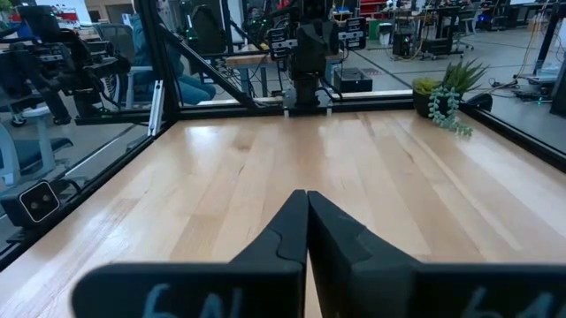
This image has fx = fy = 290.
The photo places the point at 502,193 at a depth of 364 mm.
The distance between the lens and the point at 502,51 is 3522 mm.
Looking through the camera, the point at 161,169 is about 518 mm away.
